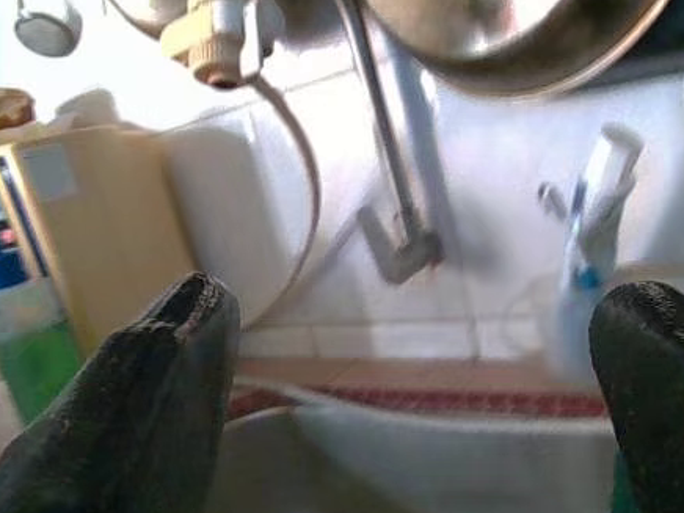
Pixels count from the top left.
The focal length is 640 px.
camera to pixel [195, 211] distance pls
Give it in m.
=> 0.715
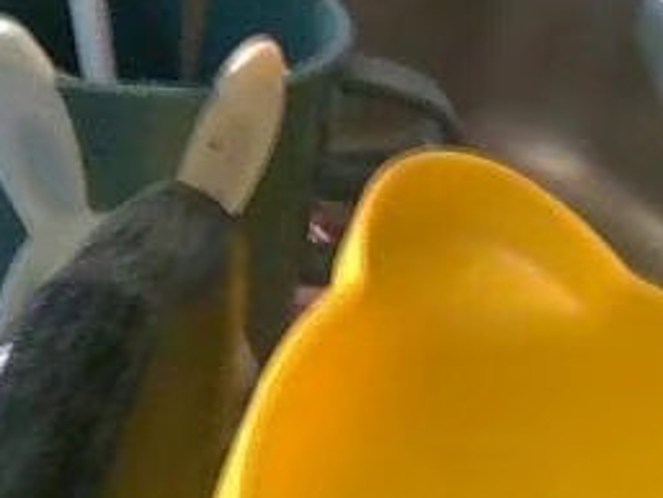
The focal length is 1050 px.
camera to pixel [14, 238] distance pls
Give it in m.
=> 0.201
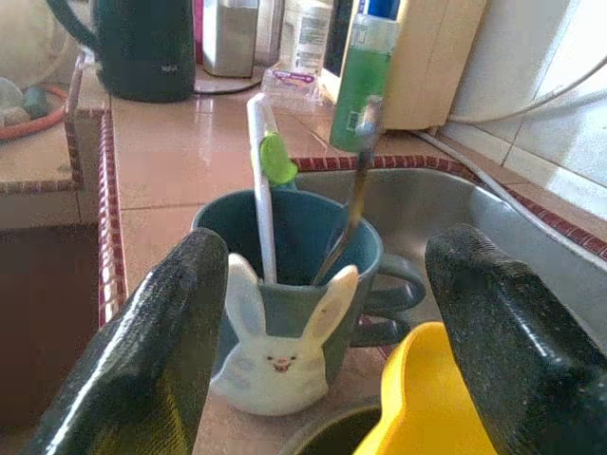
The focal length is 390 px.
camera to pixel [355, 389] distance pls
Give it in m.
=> 0.216
